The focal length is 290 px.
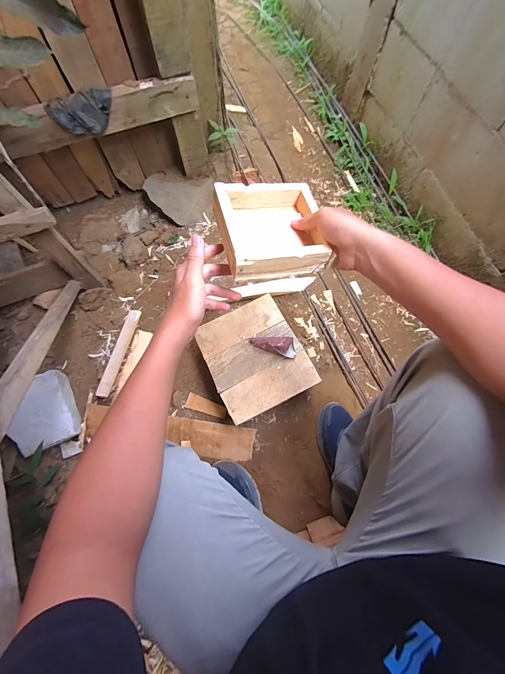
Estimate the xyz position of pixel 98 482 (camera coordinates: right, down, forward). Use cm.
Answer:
(-15.1, 14.2, 28.7)

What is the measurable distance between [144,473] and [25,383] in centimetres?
29.1

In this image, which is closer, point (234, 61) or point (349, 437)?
point (349, 437)

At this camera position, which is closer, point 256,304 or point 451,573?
point 451,573

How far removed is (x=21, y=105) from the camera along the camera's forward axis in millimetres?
812

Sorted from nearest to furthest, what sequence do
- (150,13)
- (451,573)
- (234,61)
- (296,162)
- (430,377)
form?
1. (451,573)
2. (430,377)
3. (150,13)
4. (296,162)
5. (234,61)

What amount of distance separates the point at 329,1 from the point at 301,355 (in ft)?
5.112

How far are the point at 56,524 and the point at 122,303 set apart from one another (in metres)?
0.788

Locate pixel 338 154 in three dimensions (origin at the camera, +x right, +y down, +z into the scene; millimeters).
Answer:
(377, -797, 1281)

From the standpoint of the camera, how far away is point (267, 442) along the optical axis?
2.466ft

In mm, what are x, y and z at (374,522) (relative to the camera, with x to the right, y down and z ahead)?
(175, 266, 421)

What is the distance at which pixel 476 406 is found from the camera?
33.0 cm

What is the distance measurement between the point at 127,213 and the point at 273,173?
61.2cm

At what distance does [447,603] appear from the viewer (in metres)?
0.241

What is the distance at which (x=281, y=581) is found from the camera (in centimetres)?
39.5

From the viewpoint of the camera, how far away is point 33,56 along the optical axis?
1.785 feet

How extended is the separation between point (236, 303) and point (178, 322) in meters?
0.508

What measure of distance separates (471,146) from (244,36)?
1534 mm

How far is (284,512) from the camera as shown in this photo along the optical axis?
0.687 metres

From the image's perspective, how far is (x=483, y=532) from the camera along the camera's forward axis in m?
0.342

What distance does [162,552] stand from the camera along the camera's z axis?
0.333 meters

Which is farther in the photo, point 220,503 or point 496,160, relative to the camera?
point 496,160

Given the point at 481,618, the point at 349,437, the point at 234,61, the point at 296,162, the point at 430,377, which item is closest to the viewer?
the point at 481,618
